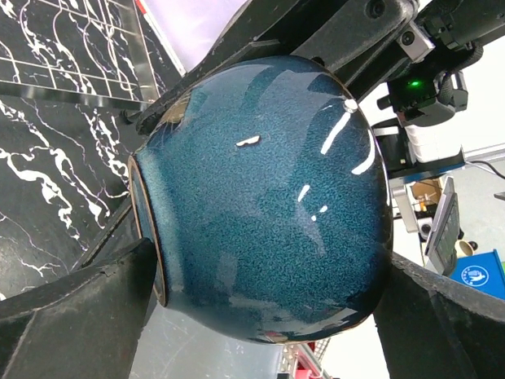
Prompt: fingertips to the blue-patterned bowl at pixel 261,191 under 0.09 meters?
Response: yep

